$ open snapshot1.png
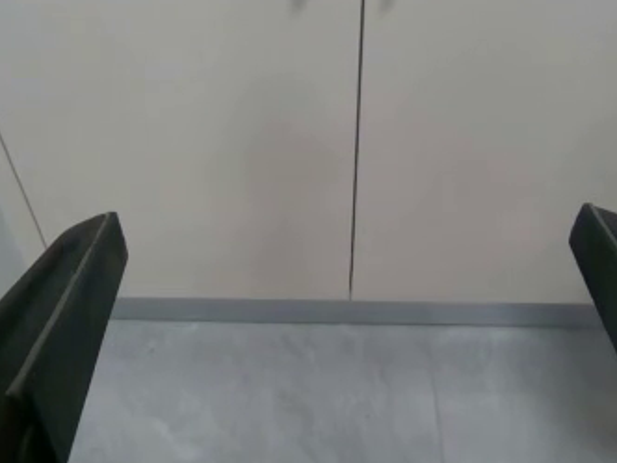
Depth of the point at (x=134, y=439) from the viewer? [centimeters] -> 84.8 cm
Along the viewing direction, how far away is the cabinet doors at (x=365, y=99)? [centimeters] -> 66.6 cm
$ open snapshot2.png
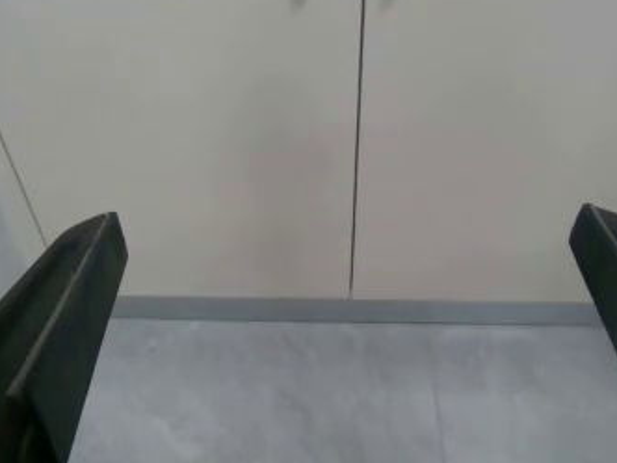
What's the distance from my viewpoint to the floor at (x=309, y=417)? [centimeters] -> 87.4 cm
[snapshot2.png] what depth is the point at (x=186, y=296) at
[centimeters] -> 96.3 cm
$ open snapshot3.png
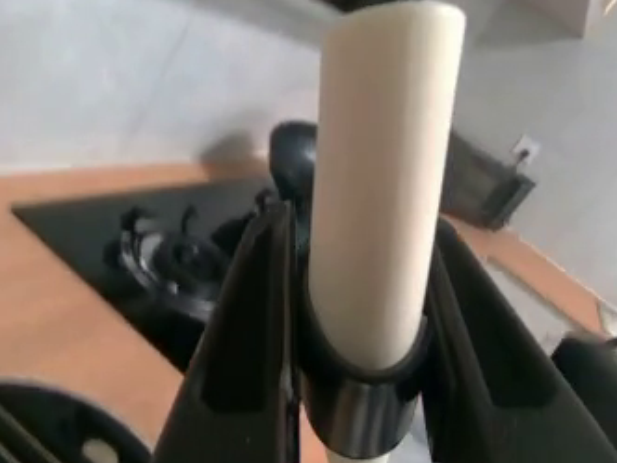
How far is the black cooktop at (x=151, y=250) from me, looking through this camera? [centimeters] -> 72.4 cm
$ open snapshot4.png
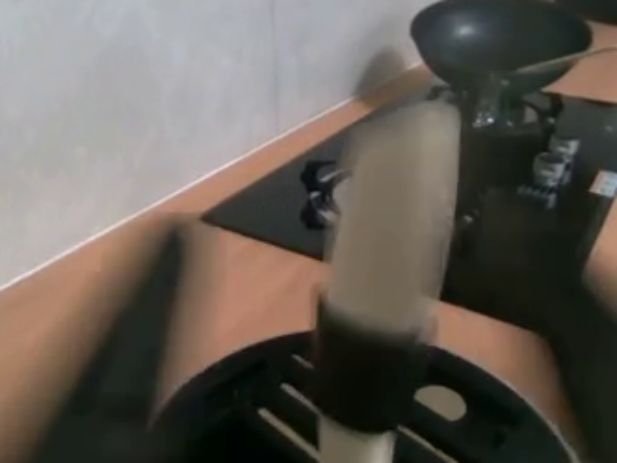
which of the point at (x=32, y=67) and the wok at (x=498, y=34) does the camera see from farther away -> the wok at (x=498, y=34)
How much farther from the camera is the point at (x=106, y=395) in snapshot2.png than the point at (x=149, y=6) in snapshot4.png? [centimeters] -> 18.1 cm
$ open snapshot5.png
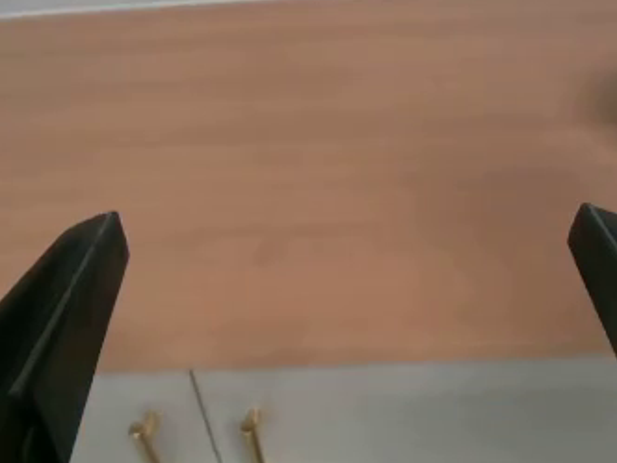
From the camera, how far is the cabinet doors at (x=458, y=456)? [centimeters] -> 50.5 cm
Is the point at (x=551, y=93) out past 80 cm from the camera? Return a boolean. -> false
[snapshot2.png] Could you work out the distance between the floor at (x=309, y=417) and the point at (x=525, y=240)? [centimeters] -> 39.1 cm
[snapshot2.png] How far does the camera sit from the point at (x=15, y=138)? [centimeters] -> 70.5 cm
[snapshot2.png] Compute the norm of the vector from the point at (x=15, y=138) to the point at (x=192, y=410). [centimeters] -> 44.6 cm
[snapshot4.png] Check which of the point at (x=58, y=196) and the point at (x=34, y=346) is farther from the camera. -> the point at (x=58, y=196)
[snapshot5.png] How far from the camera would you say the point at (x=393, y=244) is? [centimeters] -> 45.0 cm
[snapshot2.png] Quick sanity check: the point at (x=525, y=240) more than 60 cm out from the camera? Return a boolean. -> true
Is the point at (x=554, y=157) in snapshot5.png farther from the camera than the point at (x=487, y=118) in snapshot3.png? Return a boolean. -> false
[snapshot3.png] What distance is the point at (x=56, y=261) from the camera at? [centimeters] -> 68.5 cm
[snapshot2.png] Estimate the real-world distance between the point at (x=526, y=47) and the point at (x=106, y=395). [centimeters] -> 73.4 cm
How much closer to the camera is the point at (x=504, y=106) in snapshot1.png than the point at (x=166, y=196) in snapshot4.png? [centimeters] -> 16.9 cm
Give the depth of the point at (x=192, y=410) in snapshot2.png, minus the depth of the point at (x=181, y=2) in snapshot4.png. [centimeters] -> 12.8 cm
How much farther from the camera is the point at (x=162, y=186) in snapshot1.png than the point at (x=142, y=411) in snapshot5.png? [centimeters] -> 31.6 cm
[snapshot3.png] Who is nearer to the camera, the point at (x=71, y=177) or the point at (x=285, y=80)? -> the point at (x=71, y=177)
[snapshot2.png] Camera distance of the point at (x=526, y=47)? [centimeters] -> 62.1 cm
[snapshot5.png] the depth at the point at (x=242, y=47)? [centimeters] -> 72.0 cm
